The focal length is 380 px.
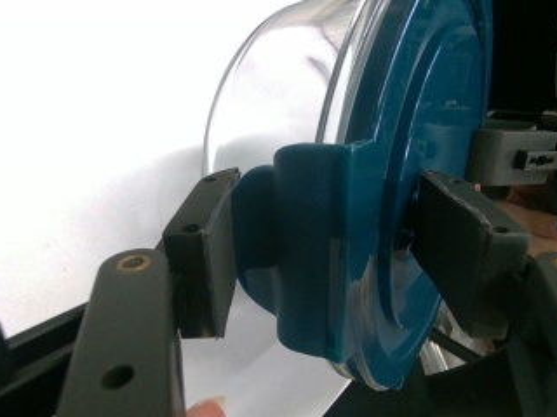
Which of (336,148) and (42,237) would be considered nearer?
(336,148)

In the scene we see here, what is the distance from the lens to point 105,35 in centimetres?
16.8

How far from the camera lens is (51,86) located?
146mm

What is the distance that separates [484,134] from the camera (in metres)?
0.156

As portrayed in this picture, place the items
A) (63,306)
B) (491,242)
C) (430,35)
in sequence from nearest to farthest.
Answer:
(491,242) < (430,35) < (63,306)

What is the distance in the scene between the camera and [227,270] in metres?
0.095

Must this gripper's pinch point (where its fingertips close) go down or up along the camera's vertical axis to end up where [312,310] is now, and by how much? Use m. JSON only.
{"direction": "down", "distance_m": 0.024}

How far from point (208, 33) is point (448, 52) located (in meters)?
0.140

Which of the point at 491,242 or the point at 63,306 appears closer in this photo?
the point at 491,242

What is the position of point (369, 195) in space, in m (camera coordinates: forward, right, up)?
(0.093, 0.023, 0.003)

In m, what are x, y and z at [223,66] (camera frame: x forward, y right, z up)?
(0.212, -0.030, 0.079)

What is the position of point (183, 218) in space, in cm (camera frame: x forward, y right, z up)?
(8.6, -2.1, -0.2)

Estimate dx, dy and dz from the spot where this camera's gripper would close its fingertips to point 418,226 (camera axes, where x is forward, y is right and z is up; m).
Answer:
(0.001, 0.025, -0.003)

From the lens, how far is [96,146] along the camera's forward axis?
150 millimetres

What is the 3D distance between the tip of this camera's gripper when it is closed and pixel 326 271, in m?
0.024

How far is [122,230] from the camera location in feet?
0.481

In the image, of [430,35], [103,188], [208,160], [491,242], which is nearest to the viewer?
[491,242]

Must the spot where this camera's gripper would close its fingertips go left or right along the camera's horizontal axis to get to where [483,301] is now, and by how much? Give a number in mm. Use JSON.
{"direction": "right", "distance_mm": 27}

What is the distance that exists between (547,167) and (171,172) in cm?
16.5

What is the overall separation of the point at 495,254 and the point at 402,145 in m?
0.036

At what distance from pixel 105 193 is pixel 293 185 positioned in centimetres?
8.8

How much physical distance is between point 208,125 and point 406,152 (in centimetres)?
11.4

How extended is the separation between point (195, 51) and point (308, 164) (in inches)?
5.69

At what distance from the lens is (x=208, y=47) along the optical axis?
8.21 inches

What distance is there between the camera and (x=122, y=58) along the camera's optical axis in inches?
6.71

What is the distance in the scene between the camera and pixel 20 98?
0.138m
